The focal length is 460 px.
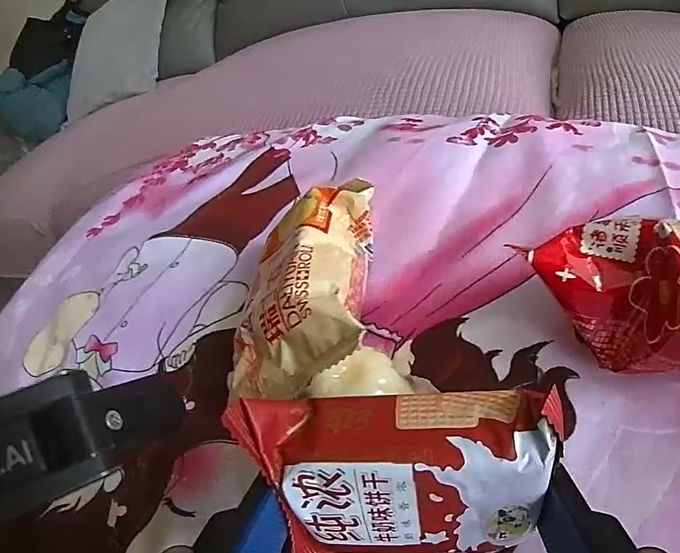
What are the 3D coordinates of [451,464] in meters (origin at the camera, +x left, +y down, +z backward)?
(-0.024, 0.041, -0.092)

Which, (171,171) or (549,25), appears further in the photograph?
(549,25)

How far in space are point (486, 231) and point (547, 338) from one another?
7.0 cm

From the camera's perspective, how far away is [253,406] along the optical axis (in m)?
0.104

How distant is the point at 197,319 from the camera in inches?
8.31

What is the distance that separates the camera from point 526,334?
0.516 feet

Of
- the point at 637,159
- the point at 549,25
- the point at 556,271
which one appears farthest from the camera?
the point at 549,25

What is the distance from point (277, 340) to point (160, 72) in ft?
3.833

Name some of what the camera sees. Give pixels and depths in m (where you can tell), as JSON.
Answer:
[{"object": "tan roll pack", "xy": [313, 300], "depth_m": 0.141}, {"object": "red foil pack", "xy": [646, 293], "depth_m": 0.112}, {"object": "pale clear-wrapped bun", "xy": [361, 374]}]

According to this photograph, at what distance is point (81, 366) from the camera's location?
21.4 centimetres

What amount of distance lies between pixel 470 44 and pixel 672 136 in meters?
0.338

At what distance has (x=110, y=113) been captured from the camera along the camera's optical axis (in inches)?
35.55

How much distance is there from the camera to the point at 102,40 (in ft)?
3.427

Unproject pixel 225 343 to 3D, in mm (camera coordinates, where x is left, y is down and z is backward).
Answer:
(51, 28, -197)

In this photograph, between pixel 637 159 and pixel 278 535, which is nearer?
pixel 278 535

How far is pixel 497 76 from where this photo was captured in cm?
42.2

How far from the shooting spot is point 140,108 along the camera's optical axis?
2.571 ft

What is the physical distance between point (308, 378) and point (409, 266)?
0.085 meters
